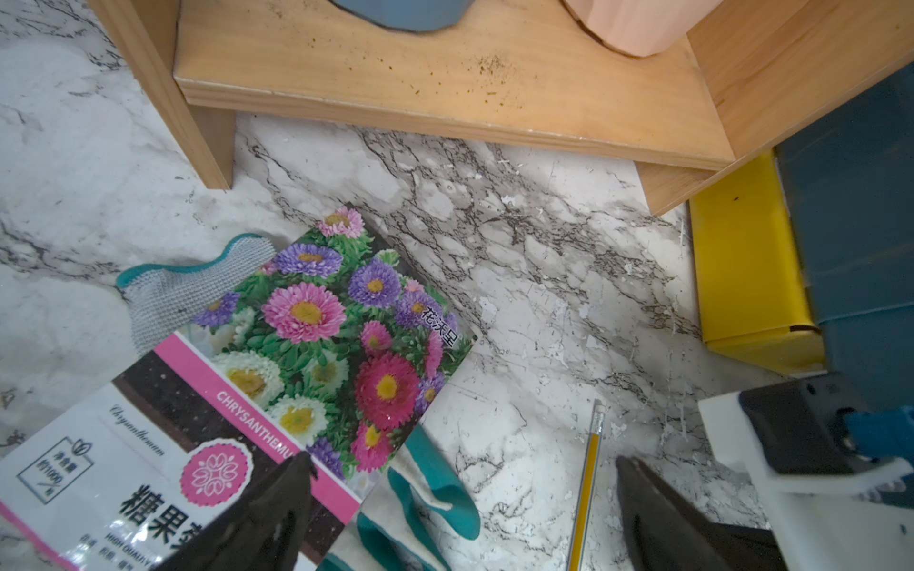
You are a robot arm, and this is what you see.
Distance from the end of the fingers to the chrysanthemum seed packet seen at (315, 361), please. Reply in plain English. Distance from the fingertips to the chrysanthemum seed packet seen at (315, 361): 9.7 centimetres.
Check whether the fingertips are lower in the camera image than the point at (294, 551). No.
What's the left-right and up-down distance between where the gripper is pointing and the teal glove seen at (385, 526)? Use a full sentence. Along its own axes, the gripper should go toward the teal glove seen at (385, 526) by 3.5 centimetres to the left and 7.0 centimetres down.
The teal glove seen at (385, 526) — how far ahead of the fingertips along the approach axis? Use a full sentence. Moving straight along its axis, the tool tip reaches the level of the teal glove seen at (385, 526) after 2.4 centimetres.
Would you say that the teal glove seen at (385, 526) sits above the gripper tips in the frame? No.
